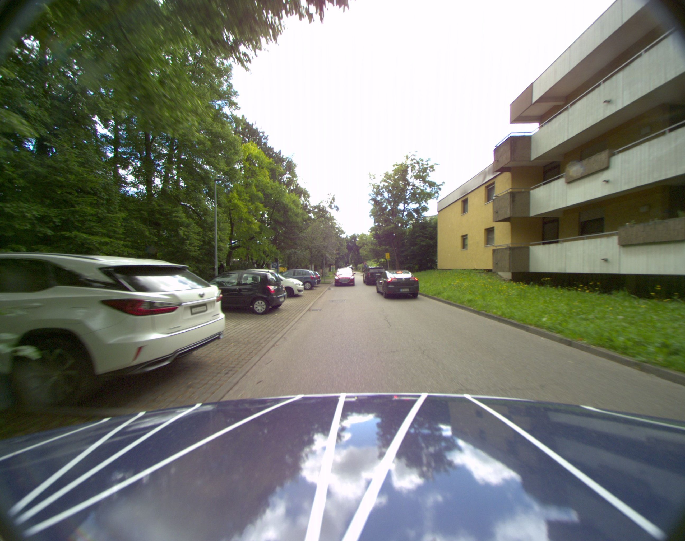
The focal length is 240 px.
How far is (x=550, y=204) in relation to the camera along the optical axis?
1067cm

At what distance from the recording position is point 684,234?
635cm

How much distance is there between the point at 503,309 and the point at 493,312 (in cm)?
33

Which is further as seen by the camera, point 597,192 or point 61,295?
point 597,192

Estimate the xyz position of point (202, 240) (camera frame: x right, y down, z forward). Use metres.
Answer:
(-9.24, -2.10, 15.69)

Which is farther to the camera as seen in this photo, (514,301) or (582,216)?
(582,216)

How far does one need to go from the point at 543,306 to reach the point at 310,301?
935 cm

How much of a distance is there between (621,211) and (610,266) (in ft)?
9.06

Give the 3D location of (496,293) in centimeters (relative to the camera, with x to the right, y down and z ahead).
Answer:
(614, 83, 968)

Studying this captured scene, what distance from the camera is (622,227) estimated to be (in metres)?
9.16

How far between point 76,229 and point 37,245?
239 centimetres

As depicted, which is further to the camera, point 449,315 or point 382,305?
point 382,305

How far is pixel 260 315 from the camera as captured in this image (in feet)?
26.1

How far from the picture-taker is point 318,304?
11711 mm

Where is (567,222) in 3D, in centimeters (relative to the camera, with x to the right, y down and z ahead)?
(1065, -243, 1143)

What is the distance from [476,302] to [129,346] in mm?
9346

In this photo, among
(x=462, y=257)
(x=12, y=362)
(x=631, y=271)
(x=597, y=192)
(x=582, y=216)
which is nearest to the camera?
(x=12, y=362)

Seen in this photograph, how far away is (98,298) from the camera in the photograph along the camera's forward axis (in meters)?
2.72

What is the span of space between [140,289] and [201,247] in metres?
14.9

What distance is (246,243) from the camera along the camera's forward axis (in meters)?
23.9

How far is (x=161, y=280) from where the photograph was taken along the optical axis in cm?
337

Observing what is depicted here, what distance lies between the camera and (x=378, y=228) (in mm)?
28517

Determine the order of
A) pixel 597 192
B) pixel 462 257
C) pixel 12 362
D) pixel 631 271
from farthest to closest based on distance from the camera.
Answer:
pixel 462 257 → pixel 597 192 → pixel 631 271 → pixel 12 362
